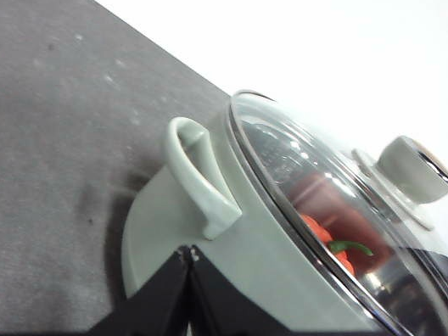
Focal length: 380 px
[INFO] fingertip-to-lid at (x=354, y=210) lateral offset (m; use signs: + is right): 0.140
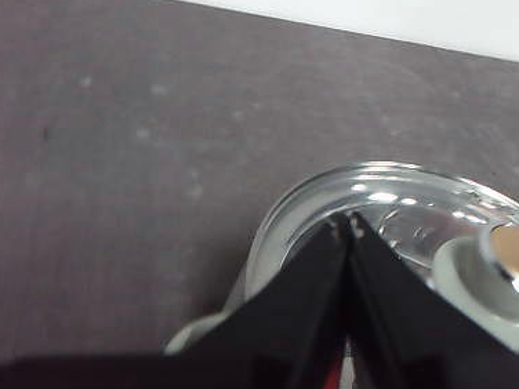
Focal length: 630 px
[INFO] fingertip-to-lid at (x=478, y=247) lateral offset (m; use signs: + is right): 0.061
